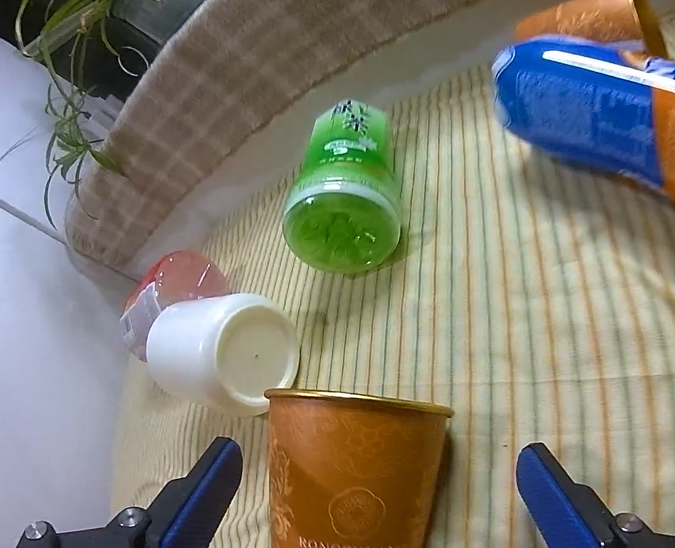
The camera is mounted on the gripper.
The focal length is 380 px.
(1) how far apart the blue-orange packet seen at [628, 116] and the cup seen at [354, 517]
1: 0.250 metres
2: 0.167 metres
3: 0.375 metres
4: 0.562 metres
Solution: 2: 0.167 metres
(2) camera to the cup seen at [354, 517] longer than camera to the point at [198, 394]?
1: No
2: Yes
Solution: 1: No
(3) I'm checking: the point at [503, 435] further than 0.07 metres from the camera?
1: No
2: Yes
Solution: 2: Yes
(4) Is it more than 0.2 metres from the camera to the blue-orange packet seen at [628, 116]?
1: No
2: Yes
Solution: 1: No
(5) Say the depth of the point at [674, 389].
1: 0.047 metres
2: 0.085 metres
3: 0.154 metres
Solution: 2: 0.085 metres
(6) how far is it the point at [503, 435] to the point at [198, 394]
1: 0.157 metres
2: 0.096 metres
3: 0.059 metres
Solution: 1: 0.157 metres
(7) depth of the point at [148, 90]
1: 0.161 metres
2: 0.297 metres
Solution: 2: 0.297 metres
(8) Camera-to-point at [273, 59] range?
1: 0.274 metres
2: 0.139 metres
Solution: 1: 0.274 metres
